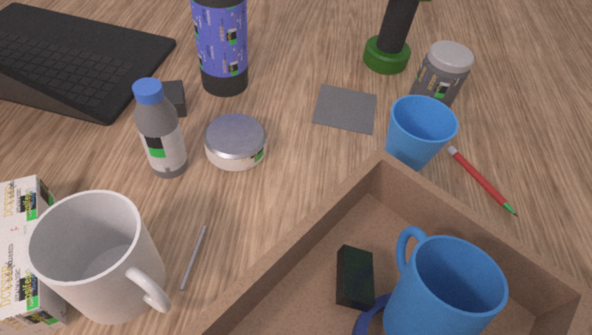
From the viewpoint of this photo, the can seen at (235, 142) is 48 cm away.
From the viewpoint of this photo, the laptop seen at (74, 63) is 59 cm away.
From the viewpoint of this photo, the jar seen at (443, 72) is 53 cm away.
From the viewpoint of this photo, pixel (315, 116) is 57 cm away.
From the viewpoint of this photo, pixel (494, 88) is 66 cm away.
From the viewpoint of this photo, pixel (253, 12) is 75 cm away.
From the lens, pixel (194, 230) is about 44 cm away.
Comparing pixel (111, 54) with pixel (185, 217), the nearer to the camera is pixel (185, 217).
